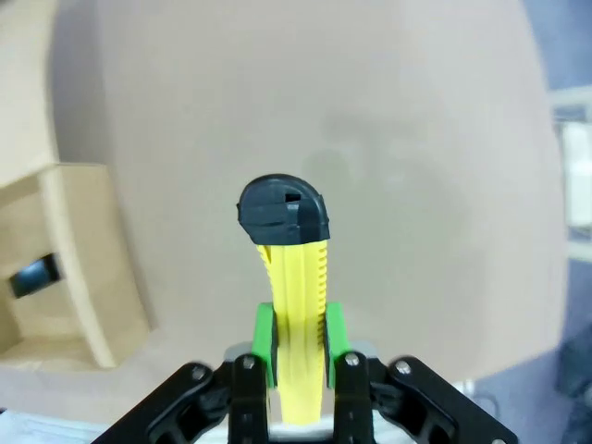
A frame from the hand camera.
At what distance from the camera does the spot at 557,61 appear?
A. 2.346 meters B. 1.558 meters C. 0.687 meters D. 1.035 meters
D
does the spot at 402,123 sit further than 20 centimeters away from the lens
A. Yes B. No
A
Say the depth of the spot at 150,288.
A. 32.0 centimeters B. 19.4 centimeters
A
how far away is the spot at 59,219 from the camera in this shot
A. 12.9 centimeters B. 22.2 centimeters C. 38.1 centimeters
B
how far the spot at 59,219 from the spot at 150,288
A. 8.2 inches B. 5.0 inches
B
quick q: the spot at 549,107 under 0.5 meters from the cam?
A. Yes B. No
A
